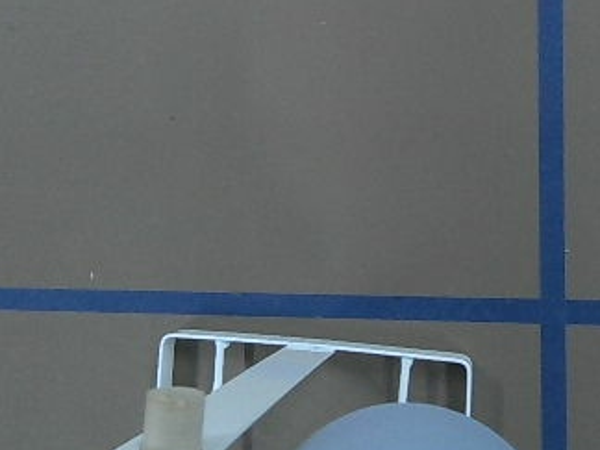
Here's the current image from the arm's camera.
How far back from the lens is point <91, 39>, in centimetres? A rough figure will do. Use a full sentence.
Point <91, 39> has a depth from the camera of 40 centimetres.

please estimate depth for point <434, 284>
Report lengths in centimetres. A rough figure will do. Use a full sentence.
From where the picture was taken, point <434, 284> is about 36 centimetres away.

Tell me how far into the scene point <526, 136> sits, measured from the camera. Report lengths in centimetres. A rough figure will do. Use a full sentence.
The distance between the lens and point <526, 136> is 35 centimetres.

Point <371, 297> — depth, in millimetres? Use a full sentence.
The camera sees point <371, 297> at a depth of 366 millimetres.

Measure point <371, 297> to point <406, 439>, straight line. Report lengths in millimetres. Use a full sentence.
distance from point <371, 297> to point <406, 439> is roughly 192 millimetres

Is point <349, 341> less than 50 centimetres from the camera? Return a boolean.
True

